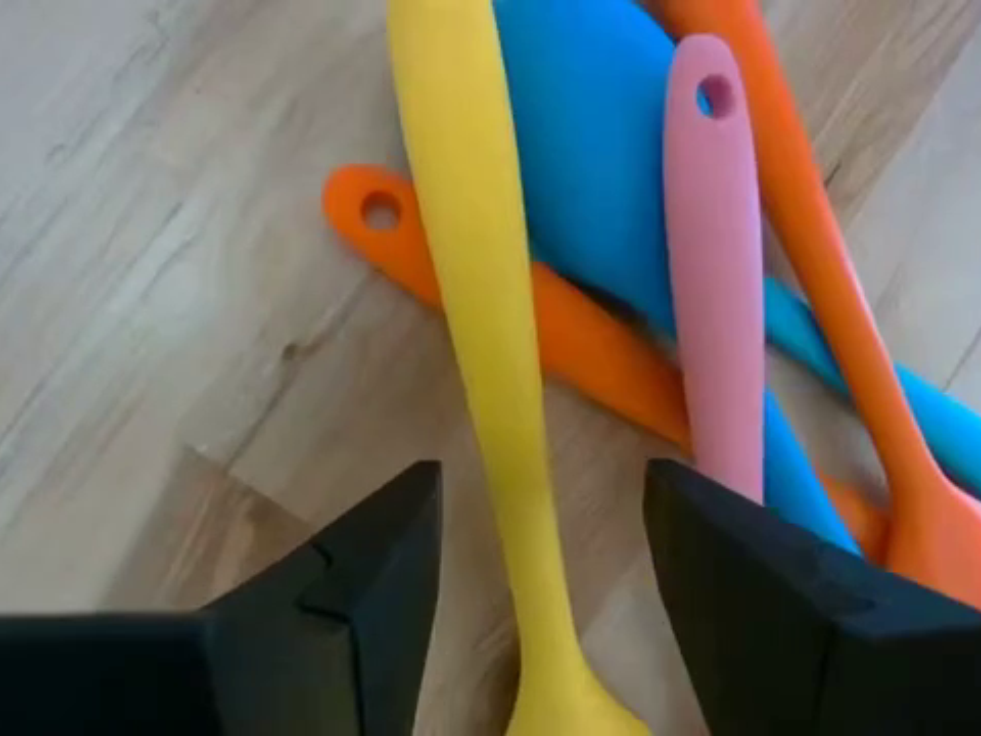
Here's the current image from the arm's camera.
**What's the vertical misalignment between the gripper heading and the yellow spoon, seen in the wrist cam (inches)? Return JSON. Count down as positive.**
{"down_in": -2.5}

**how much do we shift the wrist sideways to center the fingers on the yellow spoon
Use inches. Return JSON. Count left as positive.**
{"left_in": 0.6}

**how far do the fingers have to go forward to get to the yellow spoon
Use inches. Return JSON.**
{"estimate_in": 0.5}

